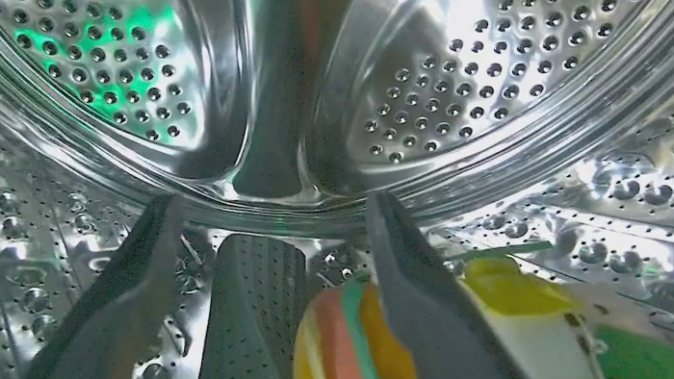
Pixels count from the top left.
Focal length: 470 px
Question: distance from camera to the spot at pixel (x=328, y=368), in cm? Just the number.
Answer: 17.8

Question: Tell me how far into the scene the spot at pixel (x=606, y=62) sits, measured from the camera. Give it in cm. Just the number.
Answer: 31.1

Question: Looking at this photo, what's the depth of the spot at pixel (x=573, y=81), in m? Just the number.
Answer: 0.319

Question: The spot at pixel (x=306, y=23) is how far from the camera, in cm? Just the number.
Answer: 28.7

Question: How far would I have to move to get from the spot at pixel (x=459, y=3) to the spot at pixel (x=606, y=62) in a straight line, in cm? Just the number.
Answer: 9.8

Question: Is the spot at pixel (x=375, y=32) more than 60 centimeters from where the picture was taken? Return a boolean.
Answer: false

